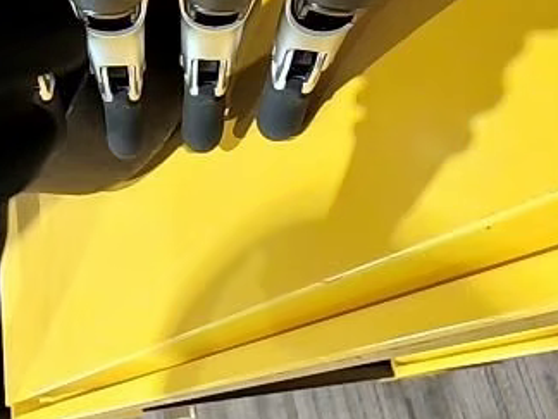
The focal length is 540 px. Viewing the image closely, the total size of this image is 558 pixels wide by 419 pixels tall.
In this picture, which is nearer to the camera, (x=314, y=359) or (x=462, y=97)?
(x=462, y=97)

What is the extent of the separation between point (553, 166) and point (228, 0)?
2.85 inches

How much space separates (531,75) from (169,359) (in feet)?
0.475

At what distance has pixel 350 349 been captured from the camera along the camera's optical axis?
15.2 centimetres

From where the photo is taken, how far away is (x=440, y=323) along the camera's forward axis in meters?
0.137

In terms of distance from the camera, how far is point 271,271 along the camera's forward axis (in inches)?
6.30

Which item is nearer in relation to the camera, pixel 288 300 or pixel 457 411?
pixel 288 300

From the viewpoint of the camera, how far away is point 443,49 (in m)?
0.136

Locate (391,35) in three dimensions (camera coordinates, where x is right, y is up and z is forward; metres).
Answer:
(0.027, 0.044, 0.148)

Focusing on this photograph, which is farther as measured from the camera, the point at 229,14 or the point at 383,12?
the point at 383,12

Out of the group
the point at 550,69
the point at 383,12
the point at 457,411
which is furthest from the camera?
the point at 457,411

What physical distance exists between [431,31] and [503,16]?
1.6 centimetres

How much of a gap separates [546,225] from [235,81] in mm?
106

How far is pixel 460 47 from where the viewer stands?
0.134 m

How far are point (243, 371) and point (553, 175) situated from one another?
10.7cm

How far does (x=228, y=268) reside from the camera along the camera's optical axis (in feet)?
0.567

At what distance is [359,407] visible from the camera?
2.818 feet

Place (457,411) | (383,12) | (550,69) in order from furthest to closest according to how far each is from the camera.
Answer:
(457,411) > (383,12) > (550,69)

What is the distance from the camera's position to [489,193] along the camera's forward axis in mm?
121

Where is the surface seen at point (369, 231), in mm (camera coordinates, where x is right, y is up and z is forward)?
(21, -6, 140)

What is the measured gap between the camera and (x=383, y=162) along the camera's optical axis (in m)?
0.141

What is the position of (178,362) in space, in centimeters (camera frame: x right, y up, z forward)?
(-3.8, -5.8, 20.0)

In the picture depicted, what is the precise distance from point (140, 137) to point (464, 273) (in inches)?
4.00
